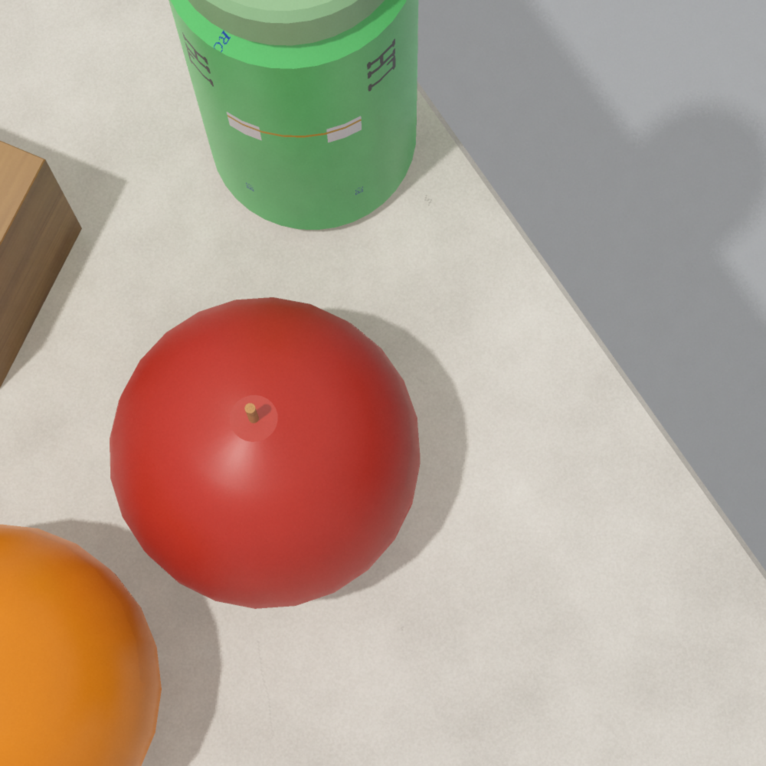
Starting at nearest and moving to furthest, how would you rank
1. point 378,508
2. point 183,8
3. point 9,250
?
1. point 183,8
2. point 378,508
3. point 9,250

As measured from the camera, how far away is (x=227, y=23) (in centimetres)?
38.6

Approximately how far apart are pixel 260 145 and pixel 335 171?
0.025 meters

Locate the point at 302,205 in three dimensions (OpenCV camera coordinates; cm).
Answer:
(-2.3, -5.0, 48.2)

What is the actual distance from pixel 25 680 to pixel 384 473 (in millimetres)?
100

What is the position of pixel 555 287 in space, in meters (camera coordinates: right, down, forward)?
(0.051, -0.028, 0.502)

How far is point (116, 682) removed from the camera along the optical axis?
412mm

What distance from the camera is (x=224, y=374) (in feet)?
1.376

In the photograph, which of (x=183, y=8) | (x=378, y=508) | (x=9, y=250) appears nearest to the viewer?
(x=183, y=8)

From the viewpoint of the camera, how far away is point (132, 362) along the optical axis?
0.497 meters

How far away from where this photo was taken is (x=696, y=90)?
1195 millimetres

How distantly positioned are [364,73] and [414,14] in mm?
21

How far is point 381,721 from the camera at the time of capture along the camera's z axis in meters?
0.470

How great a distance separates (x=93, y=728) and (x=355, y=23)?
0.177 m

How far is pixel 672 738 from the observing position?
46.8cm

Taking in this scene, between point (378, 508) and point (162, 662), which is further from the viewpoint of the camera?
point (162, 662)

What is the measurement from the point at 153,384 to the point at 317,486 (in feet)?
0.163

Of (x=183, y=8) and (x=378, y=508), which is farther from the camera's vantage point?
(x=378, y=508)

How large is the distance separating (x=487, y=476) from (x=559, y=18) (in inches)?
30.85

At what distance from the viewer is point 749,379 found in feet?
3.742

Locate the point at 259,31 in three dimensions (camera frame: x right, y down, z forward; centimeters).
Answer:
(-2.8, -7.9, 38.4)

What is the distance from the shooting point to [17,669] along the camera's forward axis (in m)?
0.399

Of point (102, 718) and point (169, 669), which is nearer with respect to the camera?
point (102, 718)
